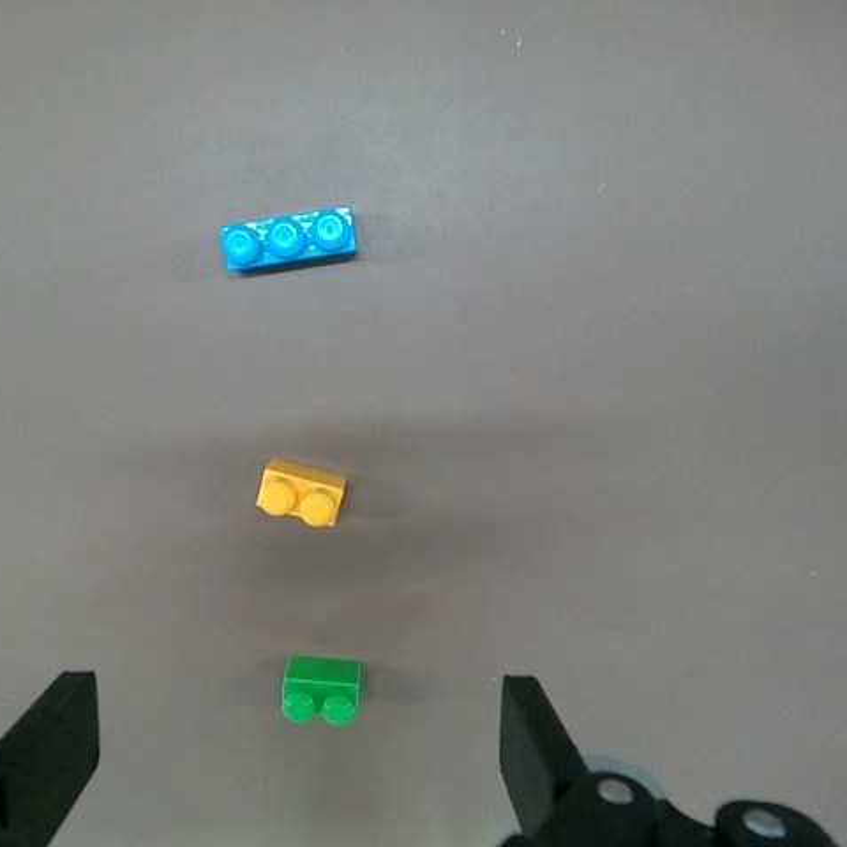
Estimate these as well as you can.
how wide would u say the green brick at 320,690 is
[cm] 4.5
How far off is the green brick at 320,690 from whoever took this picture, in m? 0.557
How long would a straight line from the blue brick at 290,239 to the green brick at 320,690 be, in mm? 356
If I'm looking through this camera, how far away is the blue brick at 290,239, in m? 0.473
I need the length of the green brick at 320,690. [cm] 6.5
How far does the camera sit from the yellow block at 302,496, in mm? 517
